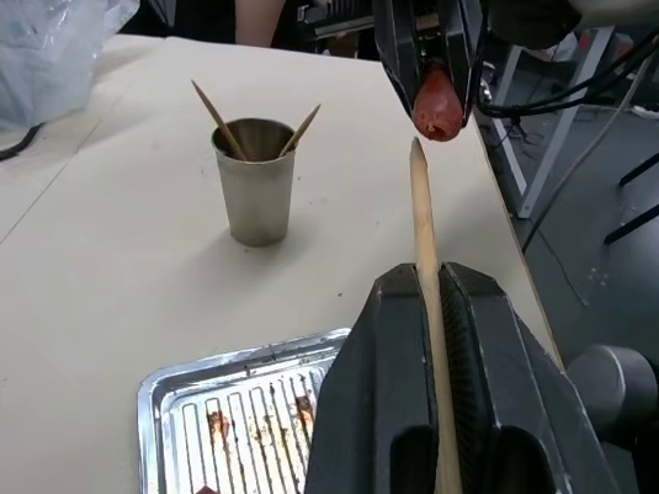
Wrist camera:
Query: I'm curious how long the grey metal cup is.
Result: I'd put the grey metal cup at 9.8 cm.
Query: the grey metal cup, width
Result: It measures about 5.1 cm.
